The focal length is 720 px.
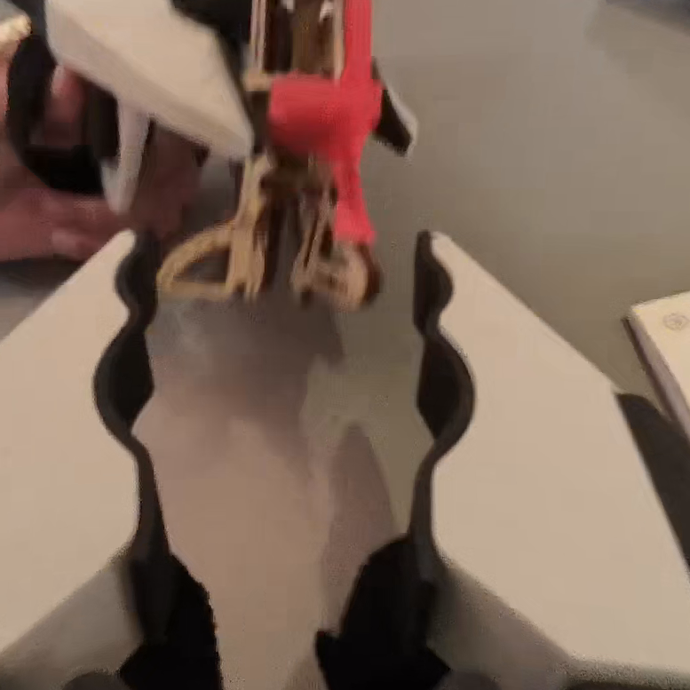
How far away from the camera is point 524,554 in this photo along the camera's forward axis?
0.07 m

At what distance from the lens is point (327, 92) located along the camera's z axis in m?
0.13

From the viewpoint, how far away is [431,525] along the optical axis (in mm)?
76

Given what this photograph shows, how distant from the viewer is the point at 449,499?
79mm

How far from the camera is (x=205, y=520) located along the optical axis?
216 millimetres
